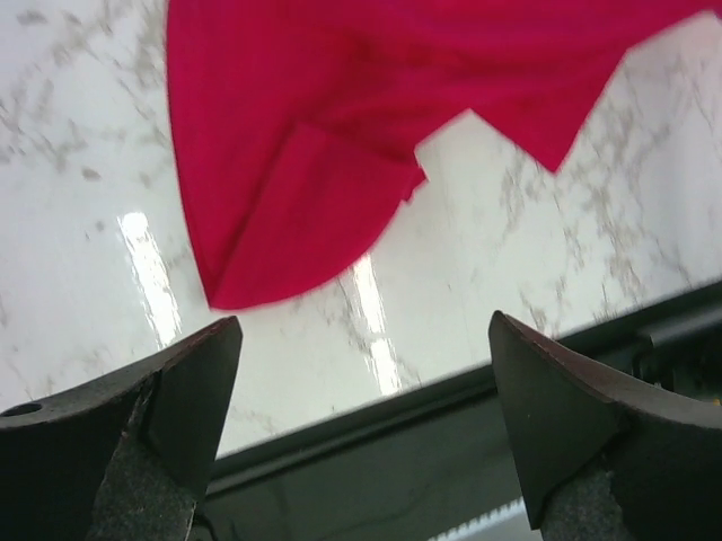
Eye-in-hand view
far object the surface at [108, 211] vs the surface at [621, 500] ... The surface at [108, 211].
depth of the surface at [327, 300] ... 34 centimeters.
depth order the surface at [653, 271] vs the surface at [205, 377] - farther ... The surface at [653, 271].
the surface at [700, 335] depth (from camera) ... 45 centimeters.
